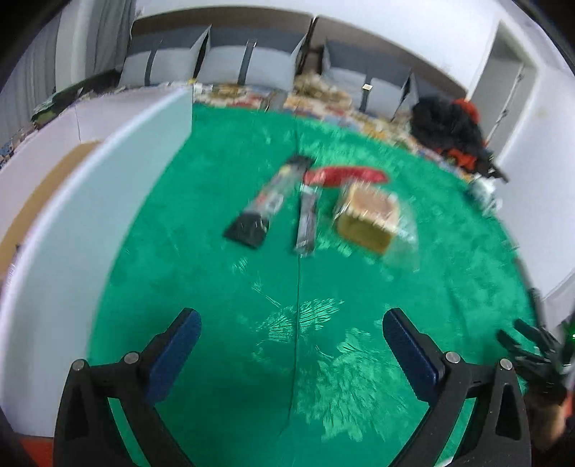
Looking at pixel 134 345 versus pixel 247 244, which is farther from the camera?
pixel 247 244

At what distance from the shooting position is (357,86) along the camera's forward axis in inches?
39.47

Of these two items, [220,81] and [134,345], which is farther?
[220,81]

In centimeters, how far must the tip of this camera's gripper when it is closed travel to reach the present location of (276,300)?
7.4

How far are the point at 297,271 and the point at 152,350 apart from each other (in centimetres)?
17.1

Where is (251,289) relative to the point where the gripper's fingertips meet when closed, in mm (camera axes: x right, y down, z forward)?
(-36, 5, 73)

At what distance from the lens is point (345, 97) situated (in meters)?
0.97

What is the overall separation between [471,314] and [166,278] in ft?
1.31

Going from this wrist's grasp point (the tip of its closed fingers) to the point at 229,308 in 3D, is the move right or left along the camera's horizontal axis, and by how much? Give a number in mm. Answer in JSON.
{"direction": "left", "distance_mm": 53}

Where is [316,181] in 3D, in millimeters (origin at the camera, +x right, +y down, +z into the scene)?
(37, -94, 309)

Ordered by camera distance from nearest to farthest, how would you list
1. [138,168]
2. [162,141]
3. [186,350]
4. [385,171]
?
1. [186,350]
2. [138,168]
3. [162,141]
4. [385,171]

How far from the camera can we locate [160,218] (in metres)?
0.23

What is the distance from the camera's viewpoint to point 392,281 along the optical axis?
0.807 ft

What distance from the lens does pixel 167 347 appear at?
74 millimetres

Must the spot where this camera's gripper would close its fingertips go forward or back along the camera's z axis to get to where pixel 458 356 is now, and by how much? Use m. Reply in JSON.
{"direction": "back", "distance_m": 0.070}

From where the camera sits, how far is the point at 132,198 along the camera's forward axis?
20.8 cm

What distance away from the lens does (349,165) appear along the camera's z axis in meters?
0.41

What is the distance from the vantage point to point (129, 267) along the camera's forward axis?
0.600 feet

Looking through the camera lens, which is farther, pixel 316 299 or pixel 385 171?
pixel 385 171

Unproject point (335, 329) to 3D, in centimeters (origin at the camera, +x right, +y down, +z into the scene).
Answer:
(4.2, 7.8, 19.5)

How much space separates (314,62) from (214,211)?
1347mm

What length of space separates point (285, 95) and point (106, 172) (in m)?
1.09

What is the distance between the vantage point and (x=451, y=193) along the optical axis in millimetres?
485

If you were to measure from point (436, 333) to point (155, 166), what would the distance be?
1.395 ft

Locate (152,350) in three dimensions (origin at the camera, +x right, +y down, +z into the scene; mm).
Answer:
(-55, 41, 69)

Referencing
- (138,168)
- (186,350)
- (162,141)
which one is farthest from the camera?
(162,141)

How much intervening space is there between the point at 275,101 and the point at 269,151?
66.2 centimetres
